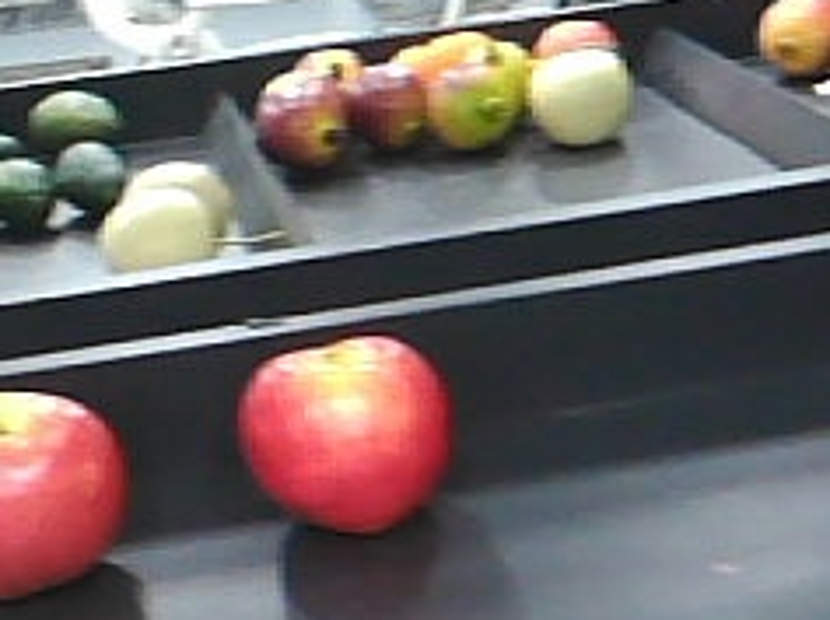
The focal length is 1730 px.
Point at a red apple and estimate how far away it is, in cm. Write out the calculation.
Location: (12, 481)
Edge pixels: (14, 390), (14, 597)
Size in the image = 597 - 390 = 207 px
Physical size ≈ 9.6 cm
Depth = focal length * physical size / size in the image = 1730 * 9.6 / 207 = 80.2 cm
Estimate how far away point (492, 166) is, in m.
1.458
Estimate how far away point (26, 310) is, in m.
0.996
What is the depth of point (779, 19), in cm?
158.8
